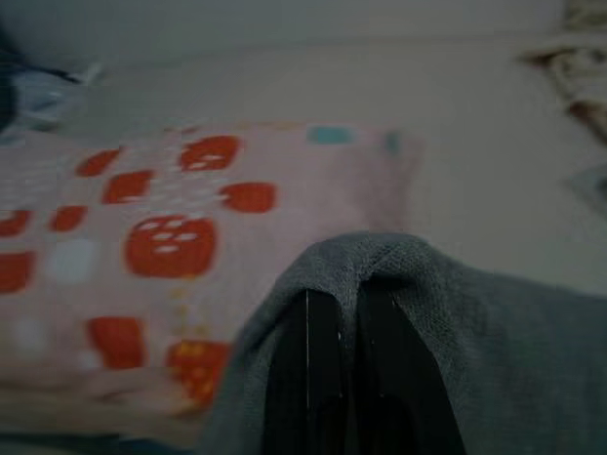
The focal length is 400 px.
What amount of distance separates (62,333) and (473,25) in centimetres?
98.2

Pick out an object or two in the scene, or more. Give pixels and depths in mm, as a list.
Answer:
- grey pillow (462, 335): 105 mm

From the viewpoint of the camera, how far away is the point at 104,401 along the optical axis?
0.374 meters

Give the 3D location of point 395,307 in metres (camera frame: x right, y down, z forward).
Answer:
(0.020, 0.017, 0.085)

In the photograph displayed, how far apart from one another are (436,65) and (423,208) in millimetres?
456

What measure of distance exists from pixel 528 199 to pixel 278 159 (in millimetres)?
353

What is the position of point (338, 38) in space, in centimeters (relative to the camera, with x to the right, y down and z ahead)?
(8.3, -45.7, 95.6)

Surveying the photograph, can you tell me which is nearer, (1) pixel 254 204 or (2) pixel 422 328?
(2) pixel 422 328

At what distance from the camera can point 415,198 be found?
57.0 cm

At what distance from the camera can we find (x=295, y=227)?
368 millimetres

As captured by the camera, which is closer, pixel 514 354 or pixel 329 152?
pixel 514 354

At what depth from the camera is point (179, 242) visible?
37.5 cm

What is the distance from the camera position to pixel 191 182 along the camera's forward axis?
0.428 m

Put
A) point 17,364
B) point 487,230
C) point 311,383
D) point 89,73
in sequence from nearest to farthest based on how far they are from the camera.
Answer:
point 311,383
point 17,364
point 487,230
point 89,73

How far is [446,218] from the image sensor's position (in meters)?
0.538

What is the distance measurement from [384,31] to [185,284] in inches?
32.49

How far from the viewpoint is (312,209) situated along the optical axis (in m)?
0.384

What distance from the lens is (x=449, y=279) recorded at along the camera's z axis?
0.361 feet
